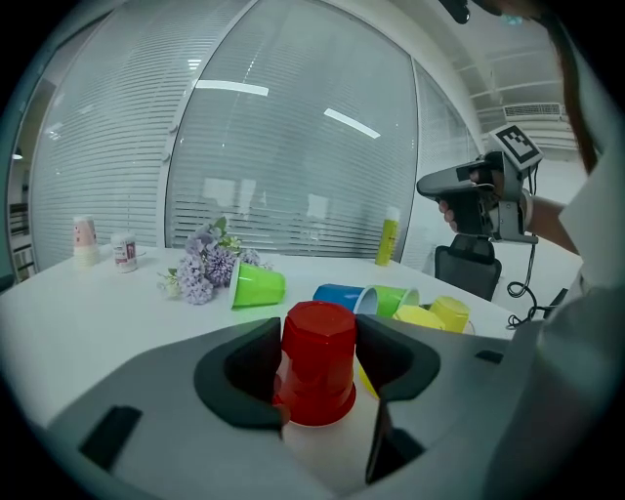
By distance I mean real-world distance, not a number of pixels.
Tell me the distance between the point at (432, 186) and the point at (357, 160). The distance is about 47.3 cm.
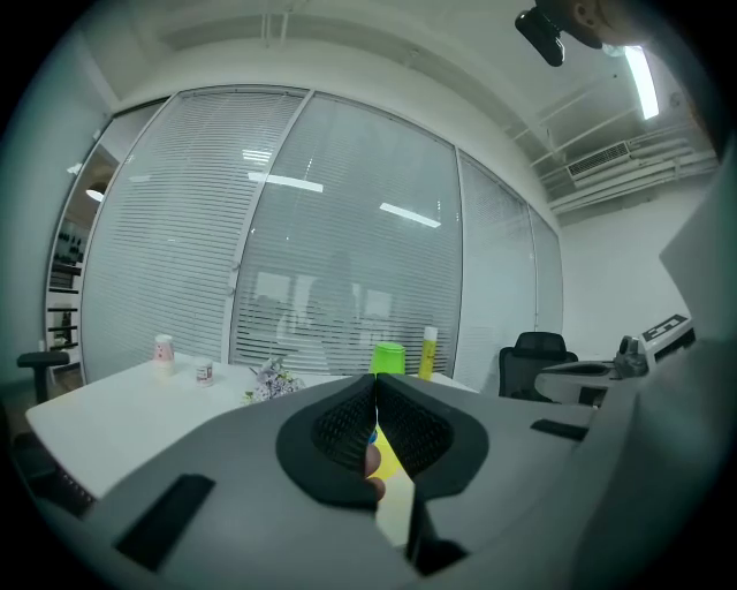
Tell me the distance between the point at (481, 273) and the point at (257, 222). The distance is about 124.2 cm.
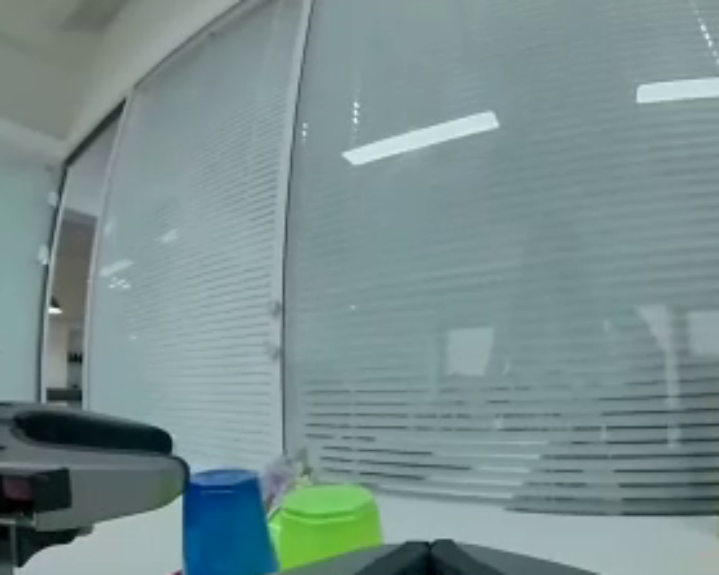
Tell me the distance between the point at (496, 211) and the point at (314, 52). The distance is about 71.6 cm.
